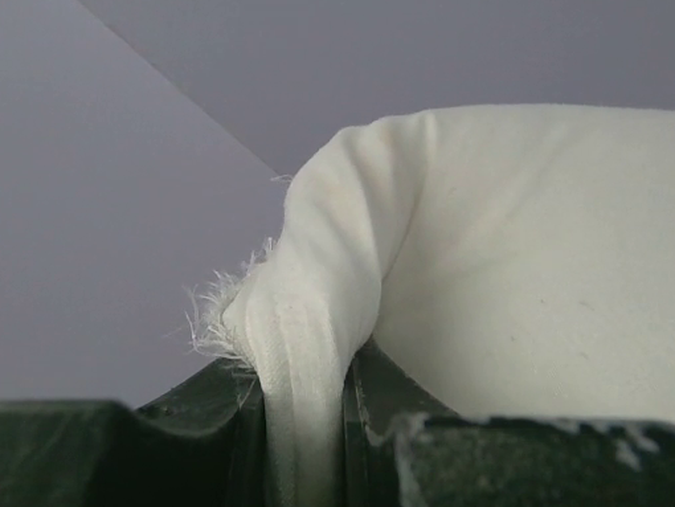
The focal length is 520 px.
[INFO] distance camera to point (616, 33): 0.452 m
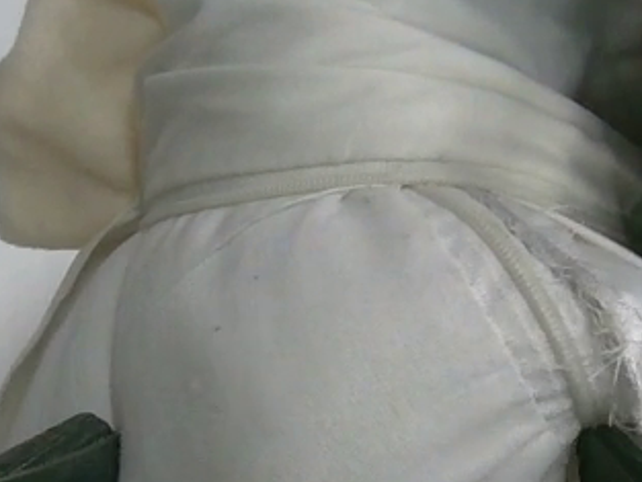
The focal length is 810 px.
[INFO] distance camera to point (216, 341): 0.136 m
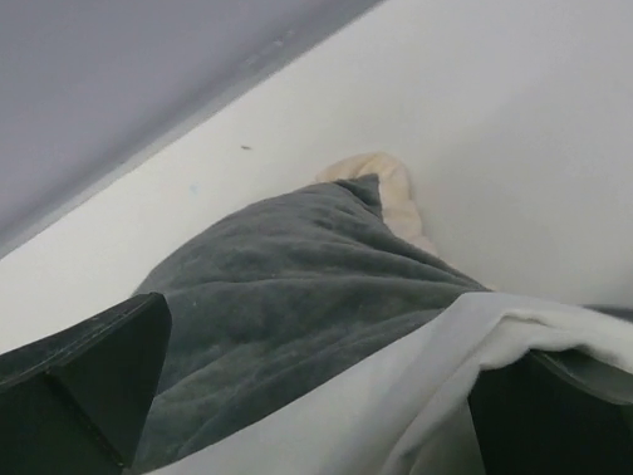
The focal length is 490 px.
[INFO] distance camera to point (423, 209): 0.608 m
